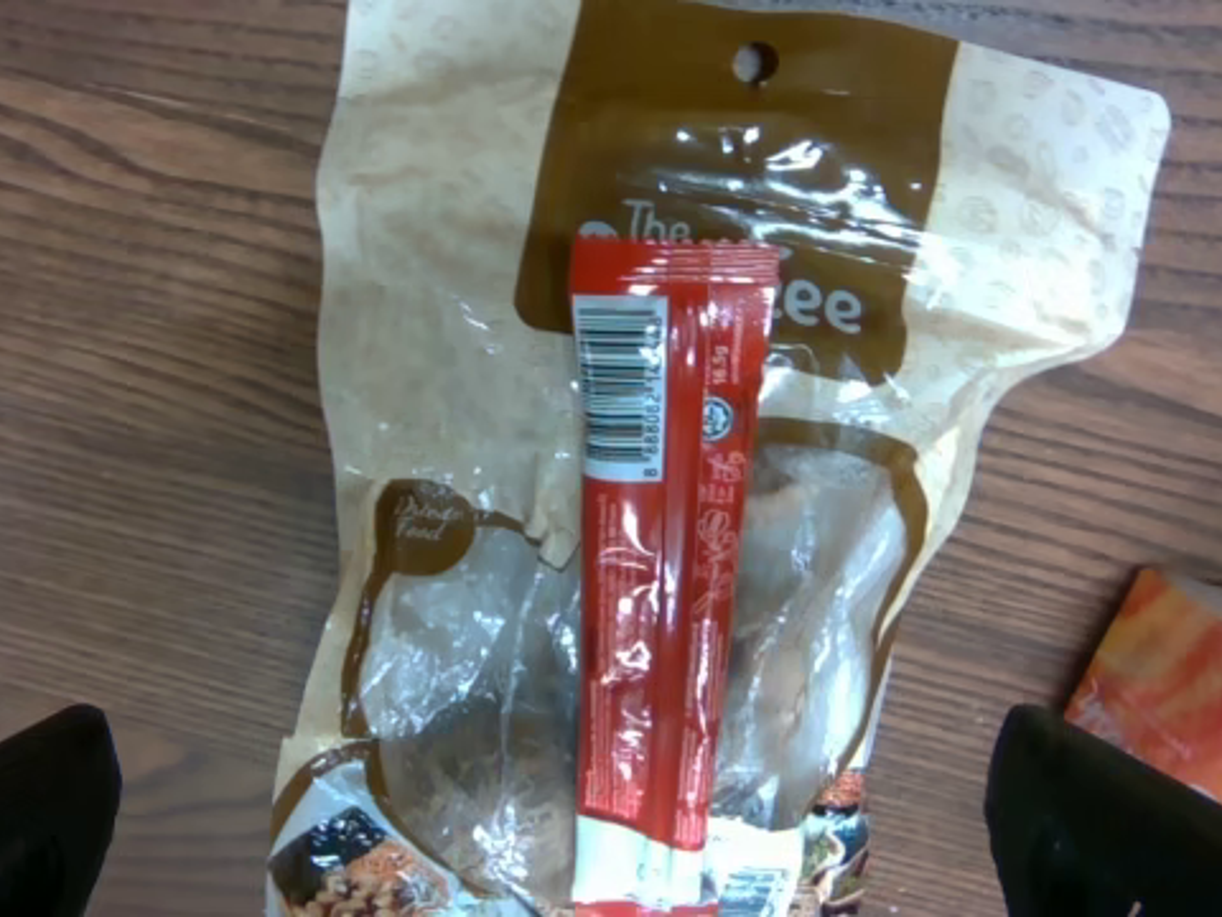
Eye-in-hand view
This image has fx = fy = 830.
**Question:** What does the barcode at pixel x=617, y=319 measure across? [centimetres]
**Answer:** 1.4 centimetres

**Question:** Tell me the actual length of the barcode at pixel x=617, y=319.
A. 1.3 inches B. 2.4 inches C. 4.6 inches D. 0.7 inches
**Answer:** A. 1.3 inches

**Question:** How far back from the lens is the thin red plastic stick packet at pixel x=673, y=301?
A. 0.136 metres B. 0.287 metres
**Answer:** A. 0.136 metres

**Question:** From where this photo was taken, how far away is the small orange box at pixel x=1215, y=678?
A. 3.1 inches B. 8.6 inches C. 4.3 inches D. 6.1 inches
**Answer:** D. 6.1 inches

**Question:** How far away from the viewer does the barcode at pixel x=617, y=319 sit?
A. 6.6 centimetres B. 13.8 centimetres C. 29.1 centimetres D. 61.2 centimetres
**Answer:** B. 13.8 centimetres

